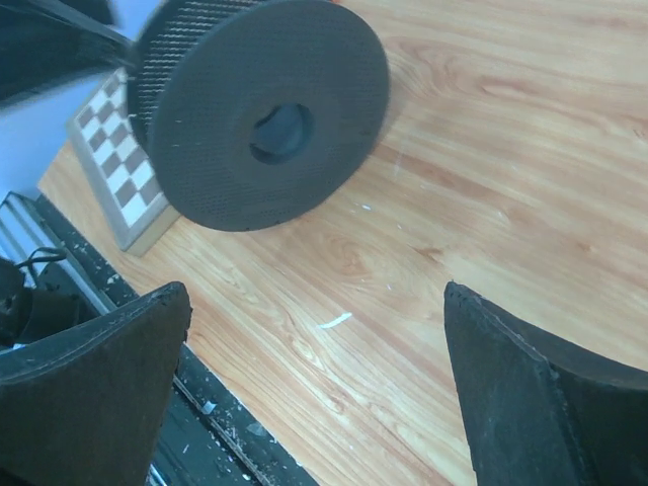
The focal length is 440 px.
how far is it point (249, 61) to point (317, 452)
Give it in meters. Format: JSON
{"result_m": 0.295}

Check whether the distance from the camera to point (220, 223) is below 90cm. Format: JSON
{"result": true}

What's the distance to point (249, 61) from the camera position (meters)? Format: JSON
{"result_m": 0.271}

